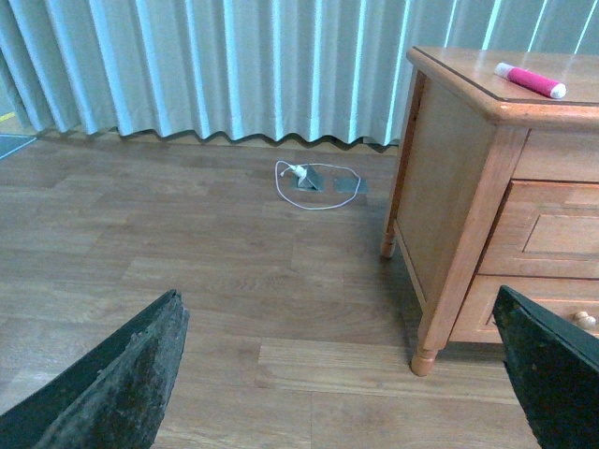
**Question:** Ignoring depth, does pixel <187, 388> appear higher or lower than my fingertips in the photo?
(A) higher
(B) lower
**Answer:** B

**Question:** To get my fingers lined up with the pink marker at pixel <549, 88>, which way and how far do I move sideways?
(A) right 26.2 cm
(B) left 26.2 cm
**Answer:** A

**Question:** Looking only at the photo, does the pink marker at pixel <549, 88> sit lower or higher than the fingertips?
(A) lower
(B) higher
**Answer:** B

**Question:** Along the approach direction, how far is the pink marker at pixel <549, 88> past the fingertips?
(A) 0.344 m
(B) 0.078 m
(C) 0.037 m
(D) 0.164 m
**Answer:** A

